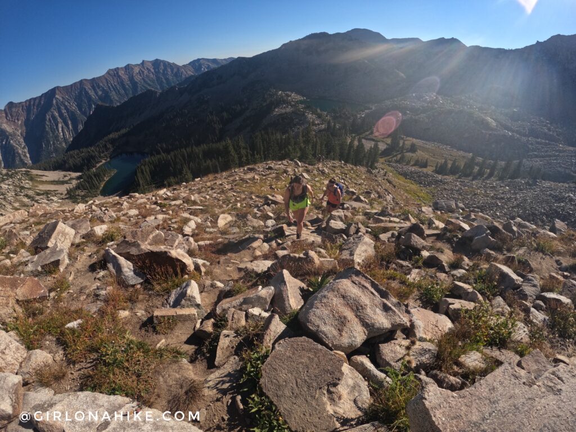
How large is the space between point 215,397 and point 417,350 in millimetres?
3827

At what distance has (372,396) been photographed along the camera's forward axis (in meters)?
4.30

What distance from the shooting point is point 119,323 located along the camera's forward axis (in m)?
5.60

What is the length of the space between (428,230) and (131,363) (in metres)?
12.9

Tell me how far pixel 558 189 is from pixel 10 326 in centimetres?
9444

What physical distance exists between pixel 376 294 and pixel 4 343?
23.1ft

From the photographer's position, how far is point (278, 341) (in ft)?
16.2

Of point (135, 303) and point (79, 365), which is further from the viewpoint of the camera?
point (135, 303)

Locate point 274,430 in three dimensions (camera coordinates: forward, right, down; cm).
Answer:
(359, -19, 303)

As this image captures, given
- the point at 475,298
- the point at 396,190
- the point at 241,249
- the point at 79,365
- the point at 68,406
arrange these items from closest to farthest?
1. the point at 68,406
2. the point at 79,365
3. the point at 475,298
4. the point at 241,249
5. the point at 396,190

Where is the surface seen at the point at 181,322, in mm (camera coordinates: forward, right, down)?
(5879, -2451, 2451)

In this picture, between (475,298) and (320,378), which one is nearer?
(320,378)

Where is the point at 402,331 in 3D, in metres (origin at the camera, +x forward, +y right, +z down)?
(5.60, 2.52, 2.53)

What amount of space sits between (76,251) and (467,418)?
1123cm

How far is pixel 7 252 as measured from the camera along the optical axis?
877 centimetres

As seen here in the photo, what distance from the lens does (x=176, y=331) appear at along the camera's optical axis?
18.7 feet

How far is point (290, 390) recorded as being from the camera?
4.05 m

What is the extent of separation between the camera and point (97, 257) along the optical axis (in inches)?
332

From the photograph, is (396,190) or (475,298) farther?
(396,190)

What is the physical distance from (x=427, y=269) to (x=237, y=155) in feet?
244

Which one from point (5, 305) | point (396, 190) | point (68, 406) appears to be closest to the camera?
point (68, 406)

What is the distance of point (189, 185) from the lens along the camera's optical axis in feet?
85.9

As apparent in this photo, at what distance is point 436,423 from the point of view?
334cm
